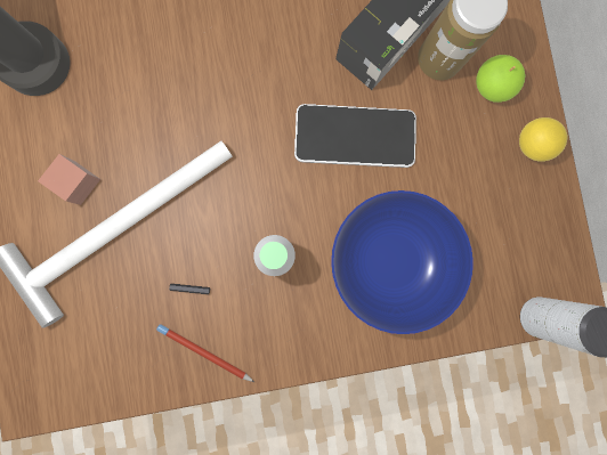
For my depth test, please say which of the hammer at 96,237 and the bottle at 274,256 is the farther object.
hammer

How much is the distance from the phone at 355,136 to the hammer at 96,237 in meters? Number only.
0.353

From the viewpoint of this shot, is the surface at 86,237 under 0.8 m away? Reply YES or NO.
YES

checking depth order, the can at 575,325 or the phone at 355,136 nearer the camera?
can

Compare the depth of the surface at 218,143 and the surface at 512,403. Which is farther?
surface at 512,403

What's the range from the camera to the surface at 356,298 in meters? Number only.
0.584

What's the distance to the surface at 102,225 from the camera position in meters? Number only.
0.581

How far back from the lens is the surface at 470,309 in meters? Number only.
0.613

